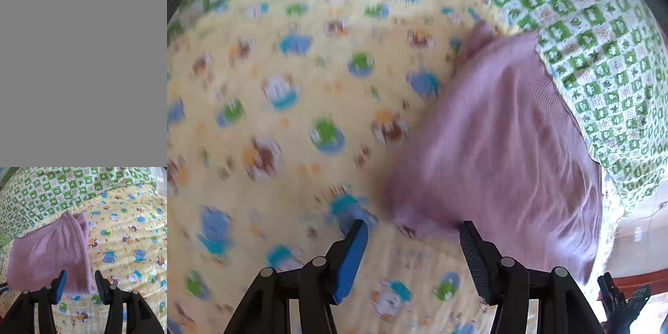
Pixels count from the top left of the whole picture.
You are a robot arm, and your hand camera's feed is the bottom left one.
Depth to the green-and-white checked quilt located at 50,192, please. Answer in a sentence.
In this image, the depth of the green-and-white checked quilt located at 50,192 is roughly 29.4 cm.

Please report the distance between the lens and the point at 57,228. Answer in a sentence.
The camera is separated from the point at 57,228 by 28.5 cm.

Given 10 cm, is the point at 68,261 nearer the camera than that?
no

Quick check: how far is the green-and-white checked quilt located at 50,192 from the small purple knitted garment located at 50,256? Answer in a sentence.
A straight line from the green-and-white checked quilt located at 50,192 to the small purple knitted garment located at 50,256 would be 32.6 cm long.

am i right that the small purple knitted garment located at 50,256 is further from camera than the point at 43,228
no

